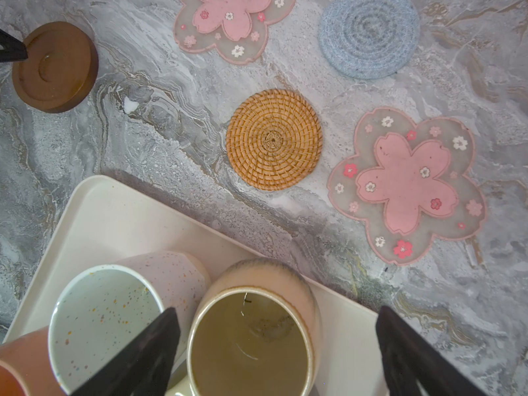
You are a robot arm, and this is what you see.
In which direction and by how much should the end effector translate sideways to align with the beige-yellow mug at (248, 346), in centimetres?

2.3 cm left

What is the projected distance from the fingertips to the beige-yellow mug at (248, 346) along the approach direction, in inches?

2.4 in

